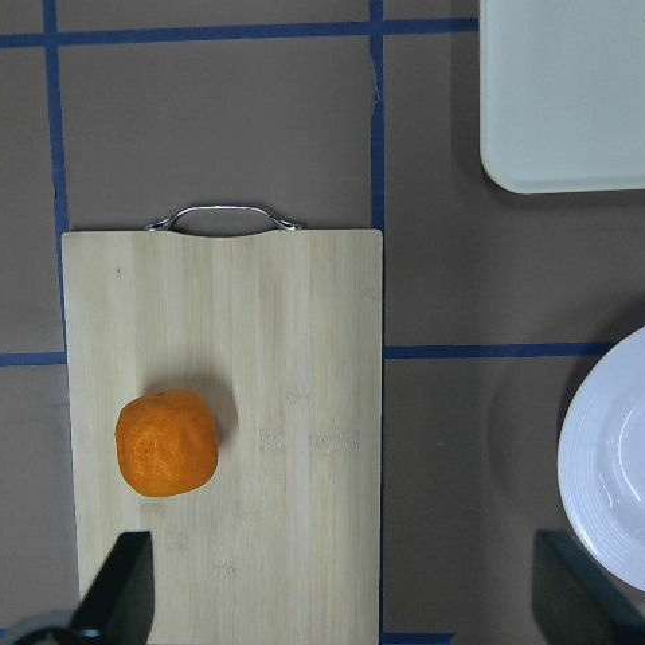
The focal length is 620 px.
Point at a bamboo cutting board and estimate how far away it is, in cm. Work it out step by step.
Location: (264, 323)
Opposite edges: (73, 437), (379, 437)
Size in pixels = 379 - 73 = 306 px
Physical size ≈ 24.0 cm
Depth = focal length × physical size / size in pixels = 620 × 24.0 / 306 = 48.6 cm
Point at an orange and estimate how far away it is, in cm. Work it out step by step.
Location: (165, 429)
Opposite edges: (166, 390), (166, 495)
Size in pixels = 495 - 390 = 105 px
Physical size ≈ 7.2 cm
Depth = focal length × physical size / size in pixels = 620 × 7.2 / 105 = 42.5 cm
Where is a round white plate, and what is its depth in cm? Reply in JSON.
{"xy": [637, 450], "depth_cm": 47.1}
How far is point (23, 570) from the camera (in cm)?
52.2
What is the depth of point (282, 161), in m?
0.47
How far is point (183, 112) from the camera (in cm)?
46.9
